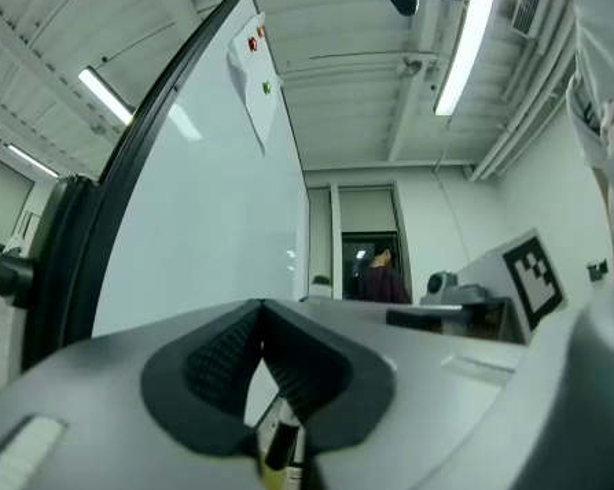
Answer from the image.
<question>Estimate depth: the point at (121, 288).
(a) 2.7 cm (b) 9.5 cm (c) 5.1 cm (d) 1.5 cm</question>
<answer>(b)</answer>
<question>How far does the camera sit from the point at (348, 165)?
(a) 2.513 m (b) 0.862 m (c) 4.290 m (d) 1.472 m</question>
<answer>(a)</answer>
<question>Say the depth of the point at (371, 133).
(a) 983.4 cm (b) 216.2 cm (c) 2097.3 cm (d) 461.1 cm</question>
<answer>(b)</answer>
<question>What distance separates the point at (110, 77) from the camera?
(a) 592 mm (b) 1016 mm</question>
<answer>(b)</answer>
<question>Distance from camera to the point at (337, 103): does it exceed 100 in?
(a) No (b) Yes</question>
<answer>(a)</answer>
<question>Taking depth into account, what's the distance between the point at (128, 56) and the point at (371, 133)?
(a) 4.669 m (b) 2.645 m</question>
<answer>(b)</answer>
